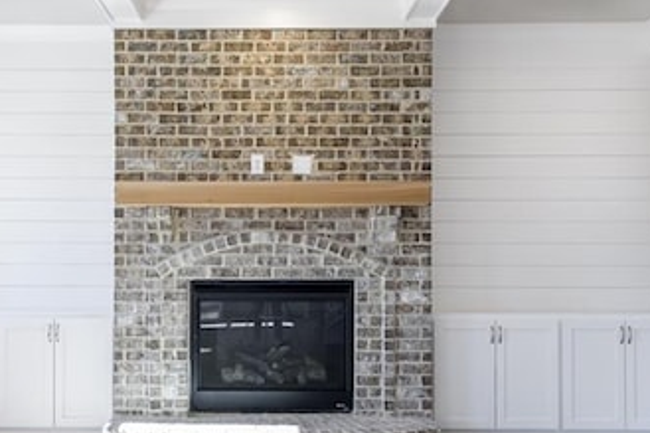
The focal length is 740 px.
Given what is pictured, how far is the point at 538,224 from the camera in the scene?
541cm

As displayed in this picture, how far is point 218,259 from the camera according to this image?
4748 millimetres

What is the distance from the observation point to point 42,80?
520cm

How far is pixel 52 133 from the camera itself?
5.18 meters

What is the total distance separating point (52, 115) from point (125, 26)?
0.94 meters

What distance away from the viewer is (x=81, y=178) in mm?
5179

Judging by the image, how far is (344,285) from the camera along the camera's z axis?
481 cm

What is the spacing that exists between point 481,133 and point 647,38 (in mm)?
1325

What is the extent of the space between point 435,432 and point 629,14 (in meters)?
3.11

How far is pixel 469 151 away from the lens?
5.40 m

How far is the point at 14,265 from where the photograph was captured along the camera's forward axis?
5092 mm

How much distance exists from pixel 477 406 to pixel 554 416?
0.51m

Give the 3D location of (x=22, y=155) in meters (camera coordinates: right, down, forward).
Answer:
(-2.17, -0.44, 5.15)

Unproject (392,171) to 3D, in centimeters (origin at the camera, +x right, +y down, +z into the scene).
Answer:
(43, -29, 483)

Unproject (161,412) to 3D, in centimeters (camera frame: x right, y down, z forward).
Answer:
(-106, 126, 460)

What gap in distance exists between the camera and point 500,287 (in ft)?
17.6

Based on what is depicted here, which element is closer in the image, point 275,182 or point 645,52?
point 275,182

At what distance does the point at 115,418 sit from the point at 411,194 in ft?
7.67

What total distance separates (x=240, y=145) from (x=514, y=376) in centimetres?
235
